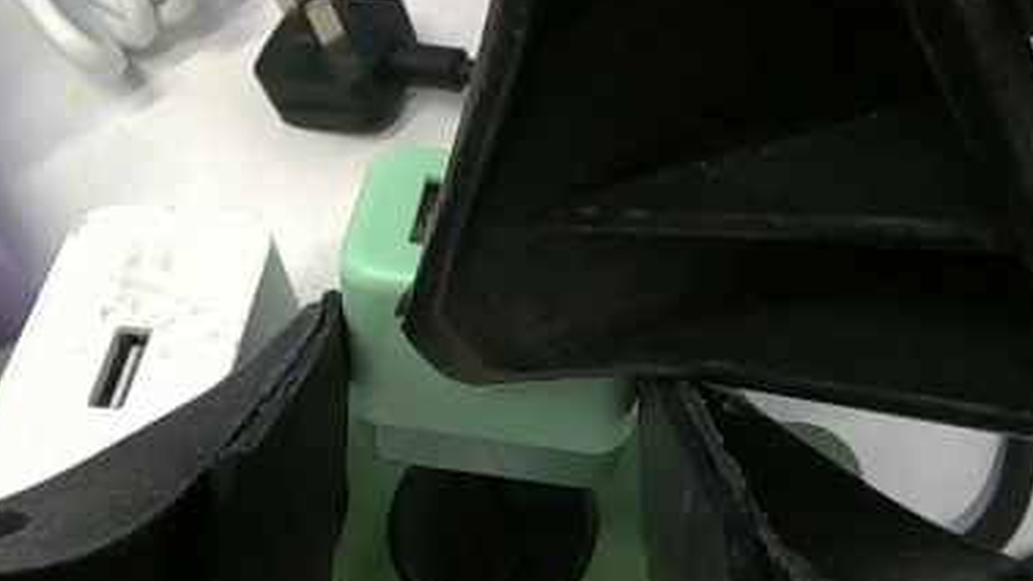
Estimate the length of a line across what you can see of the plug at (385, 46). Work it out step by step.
Actual size ≈ 5.0 cm
Edge pixels: (264, 46), (453, 46)
Size in pixels = 453 - 264 = 189 px
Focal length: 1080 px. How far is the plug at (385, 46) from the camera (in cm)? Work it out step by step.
Distance from the camera = focal length × actual size / size in pixels = 1080 × 5.0 / 189 = 28.6 cm
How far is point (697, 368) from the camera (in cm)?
11.2
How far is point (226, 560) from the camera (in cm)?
8.8
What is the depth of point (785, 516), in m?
0.081
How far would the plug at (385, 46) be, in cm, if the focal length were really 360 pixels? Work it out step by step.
Distance from the camera = focal length × actual size / size in pixels = 360 × 5.0 / 189 = 9.5 cm
